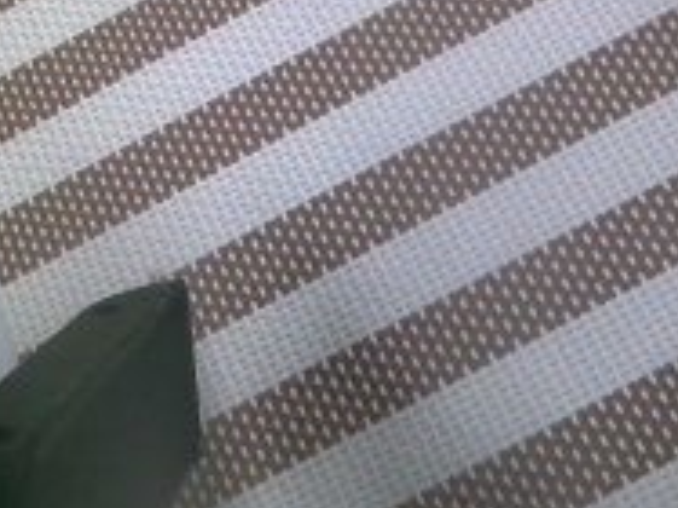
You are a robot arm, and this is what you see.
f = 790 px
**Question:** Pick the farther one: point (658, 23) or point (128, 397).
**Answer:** It's point (658, 23).

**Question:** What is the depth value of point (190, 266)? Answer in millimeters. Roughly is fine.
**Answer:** Point (190, 266) sits about 124 millimeters away.

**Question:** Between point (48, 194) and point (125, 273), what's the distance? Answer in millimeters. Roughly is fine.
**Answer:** I'd say 19 millimeters.

